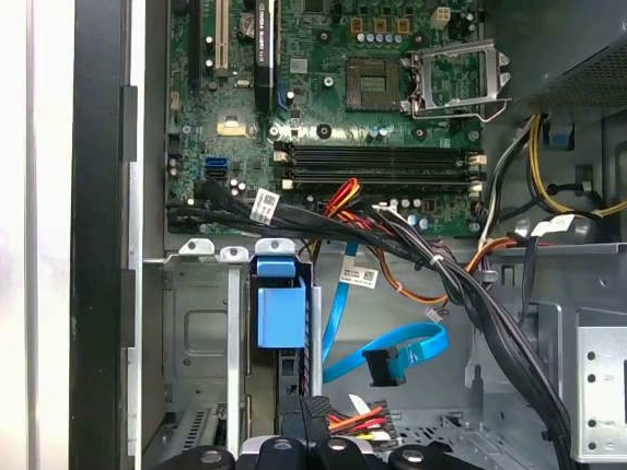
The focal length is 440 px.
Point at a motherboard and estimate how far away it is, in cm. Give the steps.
Pixel: (294, 80)
Opposite edges: (169, 109), (472, 109)
Size in pixels = 472 - 169 = 303 px
Real size ≈ 23.1 cm
Depth = focal length × real size / size in pixels = 440 × 23.1 / 303 = 33.5 cm
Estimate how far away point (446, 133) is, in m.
0.339
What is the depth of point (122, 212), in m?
0.176
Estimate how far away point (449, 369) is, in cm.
35.2
